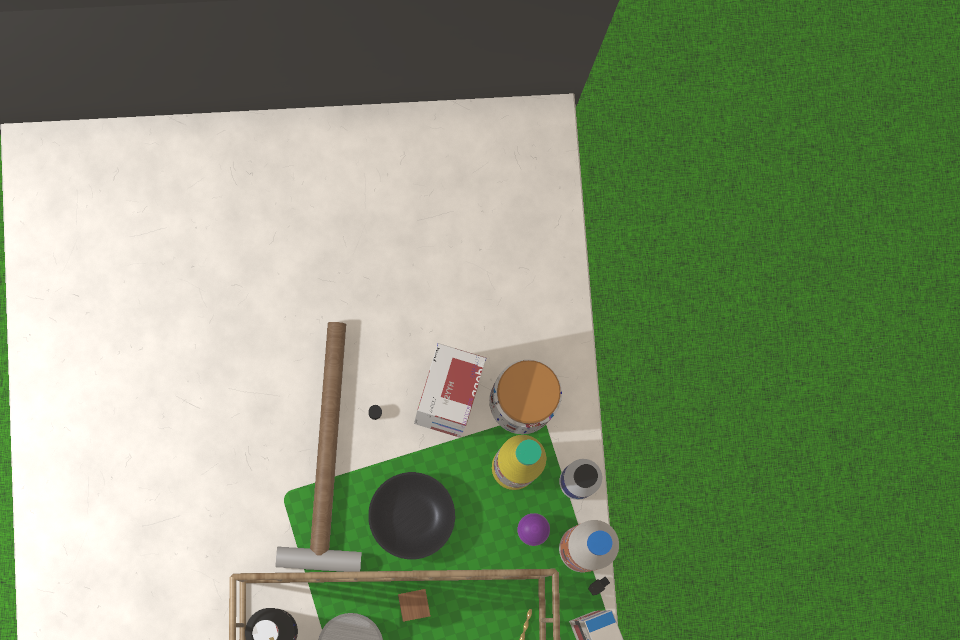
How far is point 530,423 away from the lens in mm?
2381

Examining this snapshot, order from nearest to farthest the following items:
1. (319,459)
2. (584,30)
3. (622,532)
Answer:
1. (584,30)
2. (319,459)
3. (622,532)

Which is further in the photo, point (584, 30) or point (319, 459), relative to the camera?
point (319, 459)

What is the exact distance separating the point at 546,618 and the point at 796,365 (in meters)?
0.970

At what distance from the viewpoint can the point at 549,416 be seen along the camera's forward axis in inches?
94.30

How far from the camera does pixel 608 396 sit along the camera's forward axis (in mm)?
3146

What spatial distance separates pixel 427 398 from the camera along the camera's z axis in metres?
2.327

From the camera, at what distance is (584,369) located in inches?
98.76

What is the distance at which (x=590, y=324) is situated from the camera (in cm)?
251.9

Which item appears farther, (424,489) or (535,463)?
(424,489)

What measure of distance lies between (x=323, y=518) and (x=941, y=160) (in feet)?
4.616

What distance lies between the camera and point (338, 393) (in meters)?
2.462

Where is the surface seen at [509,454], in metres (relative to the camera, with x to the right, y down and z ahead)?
(0.037, 0.167, 2.314)

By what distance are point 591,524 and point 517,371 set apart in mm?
218

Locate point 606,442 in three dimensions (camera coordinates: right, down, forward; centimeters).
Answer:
(21.3, 20.6, 313.4)

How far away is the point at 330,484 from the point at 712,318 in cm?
97.2

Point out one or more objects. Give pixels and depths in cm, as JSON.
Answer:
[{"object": "jar", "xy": [525, 396], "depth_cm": 238.1}, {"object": "ball", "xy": [533, 529], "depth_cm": 242.7}]

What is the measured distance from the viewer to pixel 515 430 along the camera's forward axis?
245.0 cm
